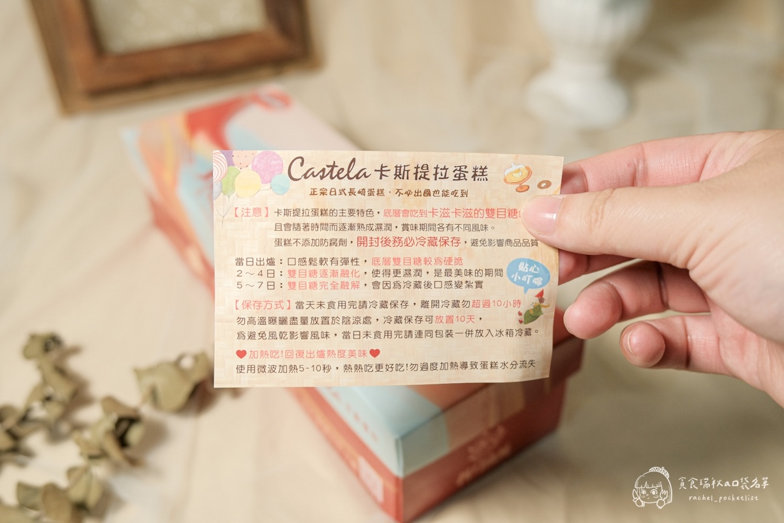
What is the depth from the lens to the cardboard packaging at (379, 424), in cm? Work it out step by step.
Edges: (220, 100), (507, 459)
True size across the line of sight ≈ 24.9 cm
Size in the image = √((507 - 220)² + (459 - 100)²) = 460 px
Focal length ≈ 810 px
Distance = focal length · true size / size in the image = 810 · 24.9 / 460 = 43.8 cm
